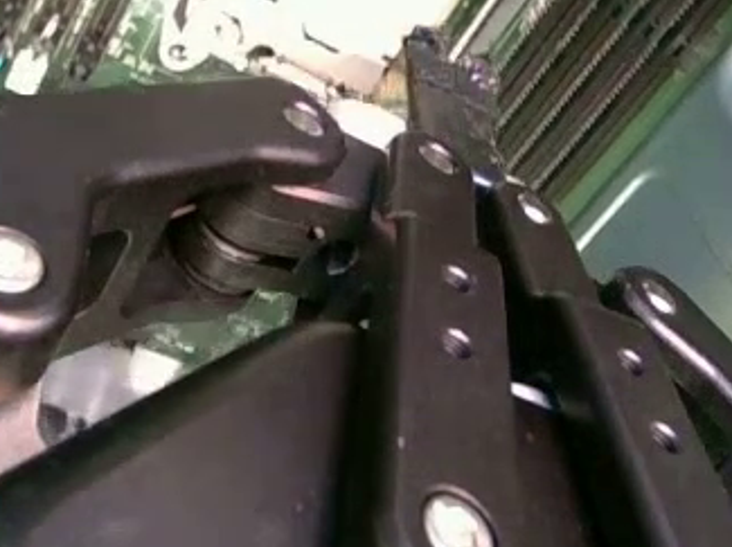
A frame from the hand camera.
1. Estimate the camera's range to the spot at (602, 115). Use meters. Return JSON.
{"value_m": 0.231}
2. Which is closer: the spot at (325, 172), the spot at (323, 473)? Return JSON.
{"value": "spot at (323, 473)"}
3. How far into the scene is the spot at (422, 428), counting from the camera in meters? Return JSON.
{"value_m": 0.072}
4. Going by depth from the camera, is the spot at (280, 473) the nearer one relative to the spot at (109, 248)? Return JSON.
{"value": true}
5. Depth to the spot at (440, 228), please. Use meters. Return JSON.
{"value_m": 0.103}
